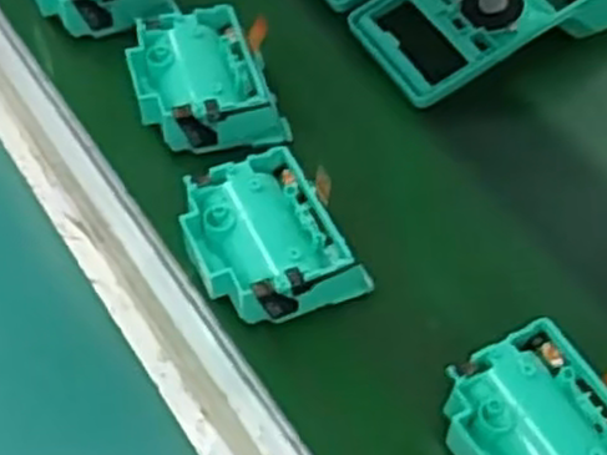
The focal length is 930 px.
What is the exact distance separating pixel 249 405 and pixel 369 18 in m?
0.257

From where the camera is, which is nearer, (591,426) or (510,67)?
(591,426)

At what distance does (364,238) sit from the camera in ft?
1.572

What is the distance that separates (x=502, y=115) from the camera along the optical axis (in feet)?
1.746

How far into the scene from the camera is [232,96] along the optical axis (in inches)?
18.66

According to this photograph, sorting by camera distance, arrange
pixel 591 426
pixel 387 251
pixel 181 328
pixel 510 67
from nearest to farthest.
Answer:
pixel 591 426
pixel 181 328
pixel 387 251
pixel 510 67

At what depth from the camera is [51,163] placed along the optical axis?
478 mm

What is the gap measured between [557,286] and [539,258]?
0.69 inches

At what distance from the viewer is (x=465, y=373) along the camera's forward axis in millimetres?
390

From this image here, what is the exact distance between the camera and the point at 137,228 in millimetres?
466

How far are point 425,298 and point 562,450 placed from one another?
107 millimetres

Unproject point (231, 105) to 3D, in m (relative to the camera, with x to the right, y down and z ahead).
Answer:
(-0.037, -0.062, 0.469)

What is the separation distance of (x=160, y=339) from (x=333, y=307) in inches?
3.37

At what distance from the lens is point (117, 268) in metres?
0.447

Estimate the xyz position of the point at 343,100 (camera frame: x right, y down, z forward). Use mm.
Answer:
(23, -74, 544)

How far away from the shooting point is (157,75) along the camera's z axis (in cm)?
48.9

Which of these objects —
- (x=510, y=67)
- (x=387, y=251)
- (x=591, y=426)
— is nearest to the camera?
(x=591, y=426)

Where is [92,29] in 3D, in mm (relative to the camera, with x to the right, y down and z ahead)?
(-121, -113, 523)

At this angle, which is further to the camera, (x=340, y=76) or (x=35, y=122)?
(x=340, y=76)

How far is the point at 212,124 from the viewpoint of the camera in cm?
47.0

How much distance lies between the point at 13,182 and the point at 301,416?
192 millimetres

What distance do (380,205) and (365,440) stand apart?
13.2 centimetres

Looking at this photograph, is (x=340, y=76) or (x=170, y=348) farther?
(x=340, y=76)
